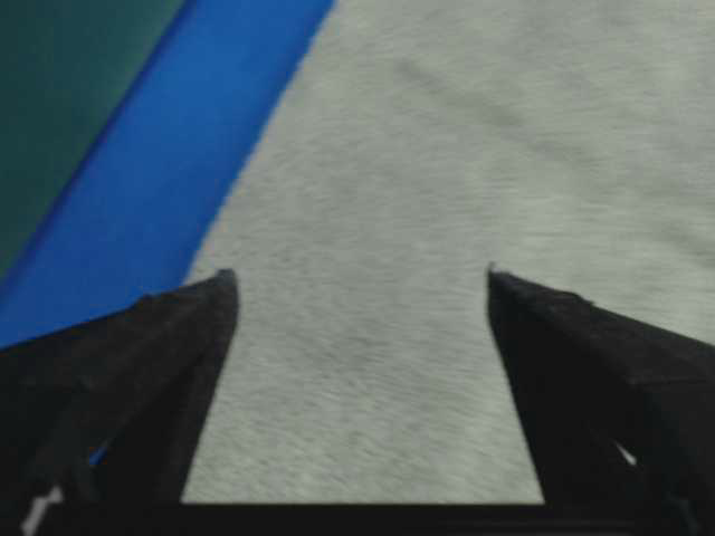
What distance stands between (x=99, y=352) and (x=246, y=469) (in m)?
0.11

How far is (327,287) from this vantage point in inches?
8.25

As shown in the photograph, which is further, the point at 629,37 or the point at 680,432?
the point at 629,37

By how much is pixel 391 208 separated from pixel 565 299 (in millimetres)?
84

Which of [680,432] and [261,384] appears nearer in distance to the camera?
[680,432]

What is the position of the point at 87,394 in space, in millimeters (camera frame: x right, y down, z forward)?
(-33, 17, 90)

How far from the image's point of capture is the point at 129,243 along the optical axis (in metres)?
0.22

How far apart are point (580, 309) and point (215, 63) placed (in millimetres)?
153

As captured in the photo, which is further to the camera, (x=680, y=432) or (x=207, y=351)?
(x=207, y=351)

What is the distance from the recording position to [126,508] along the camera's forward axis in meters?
0.10

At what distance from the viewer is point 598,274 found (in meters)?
0.20

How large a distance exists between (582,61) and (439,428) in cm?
11.6

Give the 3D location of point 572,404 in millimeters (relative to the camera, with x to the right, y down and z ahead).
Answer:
(43, 27, 135)

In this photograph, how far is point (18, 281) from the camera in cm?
22.8

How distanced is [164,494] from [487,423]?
3.95 inches

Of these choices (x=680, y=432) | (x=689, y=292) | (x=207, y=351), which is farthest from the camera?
(x=689, y=292)

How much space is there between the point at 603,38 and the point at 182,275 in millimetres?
146

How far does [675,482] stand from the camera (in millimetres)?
88

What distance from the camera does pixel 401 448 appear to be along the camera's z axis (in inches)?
7.74

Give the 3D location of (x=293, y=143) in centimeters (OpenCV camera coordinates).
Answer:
(-1.6, -3.7, 22.1)

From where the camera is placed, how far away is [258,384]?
20.7 cm

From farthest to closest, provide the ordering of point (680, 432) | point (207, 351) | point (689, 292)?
1. point (689, 292)
2. point (207, 351)
3. point (680, 432)

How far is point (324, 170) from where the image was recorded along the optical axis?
217 mm
